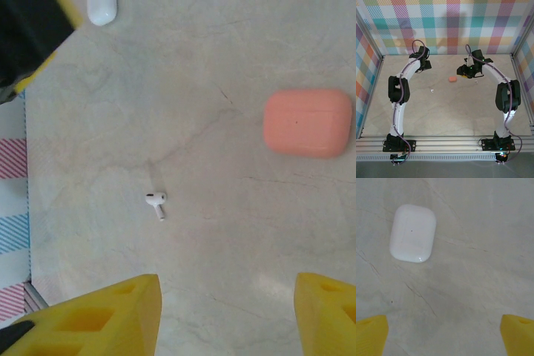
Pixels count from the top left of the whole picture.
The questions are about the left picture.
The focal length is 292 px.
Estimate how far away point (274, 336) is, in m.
0.244
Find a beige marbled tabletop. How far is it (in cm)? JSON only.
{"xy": [211, 89], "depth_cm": 26.1}
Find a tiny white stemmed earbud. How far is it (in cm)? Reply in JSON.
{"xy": [156, 204], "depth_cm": 31.7}
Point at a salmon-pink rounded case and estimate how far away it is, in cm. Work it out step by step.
Position in the image: (307, 123)
Endpoints: (263, 122), (351, 122)
Apparent span = 351 - 263 = 88 px
Actual span: about 5.9 cm
Depth = focal length * actual span / apparent span = 292 * 5.9 / 88 = 19.6 cm
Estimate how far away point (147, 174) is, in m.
0.335
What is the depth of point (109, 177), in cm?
39.2
